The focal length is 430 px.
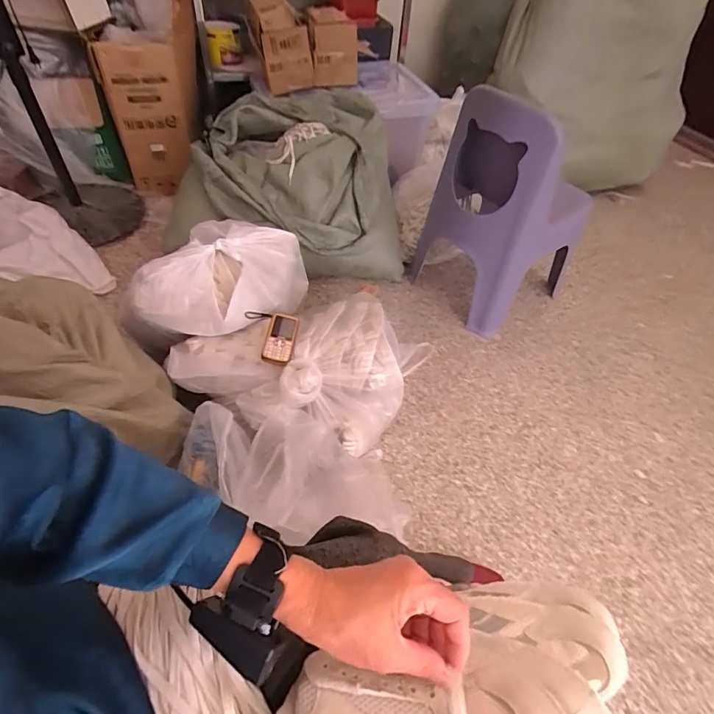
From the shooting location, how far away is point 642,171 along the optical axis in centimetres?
164.6

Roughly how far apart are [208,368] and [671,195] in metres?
1.988

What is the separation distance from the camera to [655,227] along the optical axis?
1.628m

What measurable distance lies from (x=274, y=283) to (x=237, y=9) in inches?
46.15

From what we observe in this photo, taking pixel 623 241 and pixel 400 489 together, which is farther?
pixel 623 241

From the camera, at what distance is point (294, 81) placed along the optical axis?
1277 mm

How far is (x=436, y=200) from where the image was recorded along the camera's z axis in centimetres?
114.8

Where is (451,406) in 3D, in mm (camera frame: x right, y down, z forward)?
(238, 125, 1076)

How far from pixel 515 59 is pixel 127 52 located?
1289mm

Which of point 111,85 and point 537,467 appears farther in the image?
point 111,85

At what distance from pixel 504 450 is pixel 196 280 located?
0.782 meters

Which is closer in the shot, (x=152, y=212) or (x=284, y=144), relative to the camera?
(x=284, y=144)

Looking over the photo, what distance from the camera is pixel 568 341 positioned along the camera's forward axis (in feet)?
4.097

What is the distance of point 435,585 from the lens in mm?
304

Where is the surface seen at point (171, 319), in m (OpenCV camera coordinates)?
(-0.364, -0.074, 0.838)

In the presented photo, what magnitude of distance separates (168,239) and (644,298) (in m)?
1.550

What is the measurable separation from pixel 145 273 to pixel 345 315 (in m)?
0.402

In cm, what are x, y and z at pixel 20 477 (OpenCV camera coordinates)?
(-19.1, 6.9, 24.4)

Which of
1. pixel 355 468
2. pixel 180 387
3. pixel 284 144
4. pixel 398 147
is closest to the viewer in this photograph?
pixel 355 468

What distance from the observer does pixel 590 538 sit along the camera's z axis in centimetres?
88.4

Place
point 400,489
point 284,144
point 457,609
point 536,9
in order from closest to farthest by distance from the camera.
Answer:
point 457,609 → point 400,489 → point 284,144 → point 536,9

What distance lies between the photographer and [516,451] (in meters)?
1.004

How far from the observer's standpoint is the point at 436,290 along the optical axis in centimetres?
135.5
